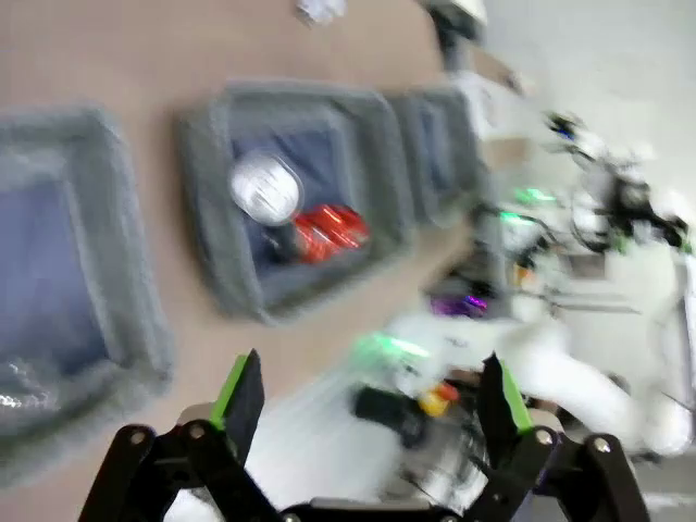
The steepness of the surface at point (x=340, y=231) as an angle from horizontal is 15 degrees.
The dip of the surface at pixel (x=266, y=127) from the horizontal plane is 8 degrees.
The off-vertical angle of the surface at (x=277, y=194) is 66 degrees.
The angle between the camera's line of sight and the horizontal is 37 degrees.
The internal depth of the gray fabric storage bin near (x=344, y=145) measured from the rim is 7.4 centimeters.
